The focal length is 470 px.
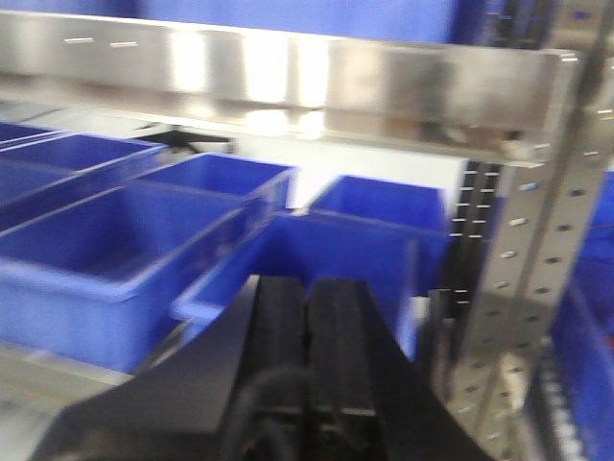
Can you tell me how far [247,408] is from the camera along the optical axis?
0.073 meters

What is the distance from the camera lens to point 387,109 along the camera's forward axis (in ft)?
1.581

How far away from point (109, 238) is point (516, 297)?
36.85 inches

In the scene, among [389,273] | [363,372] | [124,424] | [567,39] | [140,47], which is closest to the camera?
[124,424]

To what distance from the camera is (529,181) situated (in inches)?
21.79

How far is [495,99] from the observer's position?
18.00 inches

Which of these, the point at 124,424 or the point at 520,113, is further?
the point at 520,113

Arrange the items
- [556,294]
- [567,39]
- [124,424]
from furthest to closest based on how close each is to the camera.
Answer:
[556,294] > [567,39] > [124,424]

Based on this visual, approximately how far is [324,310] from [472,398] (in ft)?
2.470

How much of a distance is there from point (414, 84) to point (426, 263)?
647mm

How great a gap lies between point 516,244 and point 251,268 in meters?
0.580

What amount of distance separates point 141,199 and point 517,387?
2.979ft

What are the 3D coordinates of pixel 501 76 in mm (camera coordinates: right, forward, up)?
(192, 446, 125)

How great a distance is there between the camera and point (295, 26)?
1.678 feet

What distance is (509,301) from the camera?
0.659 metres

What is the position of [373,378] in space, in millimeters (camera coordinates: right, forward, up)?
(13, 82, -29)

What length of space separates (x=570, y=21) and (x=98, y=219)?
1.022m

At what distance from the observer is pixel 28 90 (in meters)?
0.585

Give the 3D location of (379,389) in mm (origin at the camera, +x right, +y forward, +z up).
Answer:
(14, 79, -30)

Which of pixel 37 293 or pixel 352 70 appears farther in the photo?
pixel 37 293

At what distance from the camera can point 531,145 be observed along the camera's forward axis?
0.486 m

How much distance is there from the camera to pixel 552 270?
0.627m

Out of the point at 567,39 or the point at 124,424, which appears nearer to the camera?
the point at 124,424
